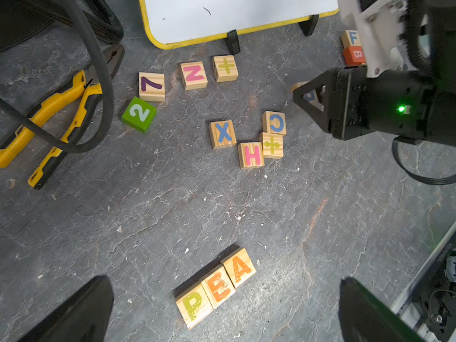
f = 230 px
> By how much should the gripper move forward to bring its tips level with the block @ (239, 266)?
Approx. 12.0 centimetres
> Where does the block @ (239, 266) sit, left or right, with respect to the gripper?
Right
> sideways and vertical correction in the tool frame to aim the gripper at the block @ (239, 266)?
Right by 1.8 centimetres and down by 13.1 centimetres
